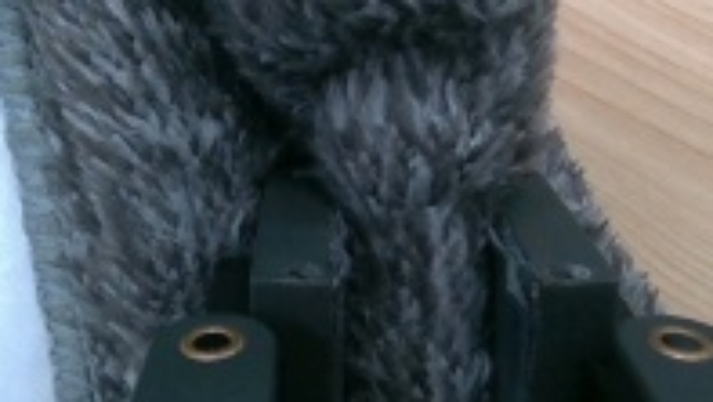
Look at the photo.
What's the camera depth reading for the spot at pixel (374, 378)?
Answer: 8.7cm
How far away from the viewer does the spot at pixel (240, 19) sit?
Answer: 8.3cm
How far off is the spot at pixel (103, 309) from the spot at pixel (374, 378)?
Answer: 3.3cm
